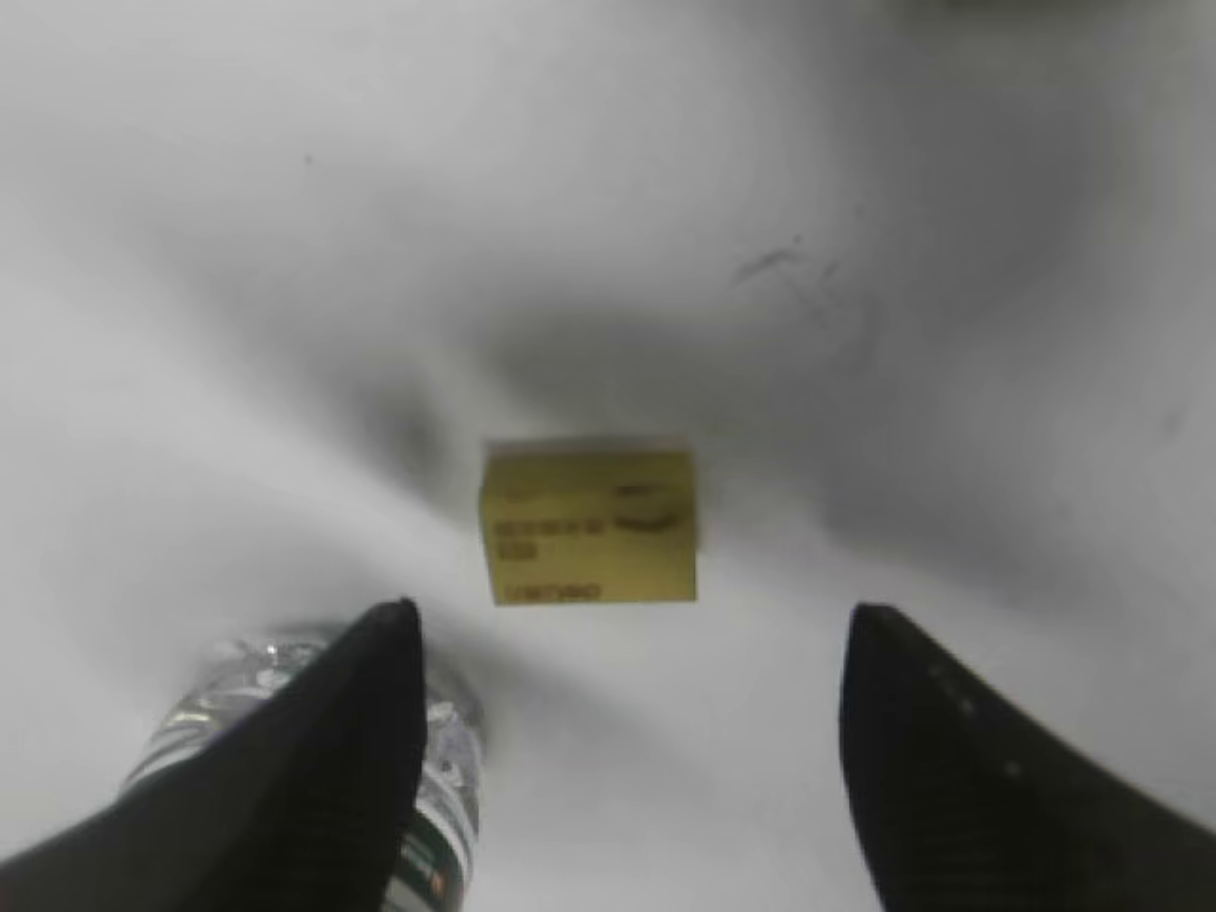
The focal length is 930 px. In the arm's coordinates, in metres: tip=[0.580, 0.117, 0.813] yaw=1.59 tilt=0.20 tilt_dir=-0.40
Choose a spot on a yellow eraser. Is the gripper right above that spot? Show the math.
Yellow eraser: at (591, 523)
Going straight down, the gripper lands at: (642, 561)
Offset right in the image ≈ -0.008 m
Offset up in the image ≈ 0.007 m
Image right, in the arm's axes = (cos(yaw), sin(yaw)) = (cos(1.59), sin(1.59)) = (-0.019, 1.000)
Image up, in the arm's axes = (-sin(yaw), cos(yaw)) = (-1.000, -0.019)
Move = offset right × image right + offset up × image up = -0.008 × (-0.019, 1.000) + 0.007 × (-1.000, -0.019) = (-0.007, -0.008) m
New position = tip + move = (0.580, 0.117) + (-0.007, -0.008) = (0.573, 0.109) m
Distance to move = √((-0.007)² + (-0.008)²) = 0.011 m
Lined up (within 0.02 m)? 0.011 < 0.02, so yes
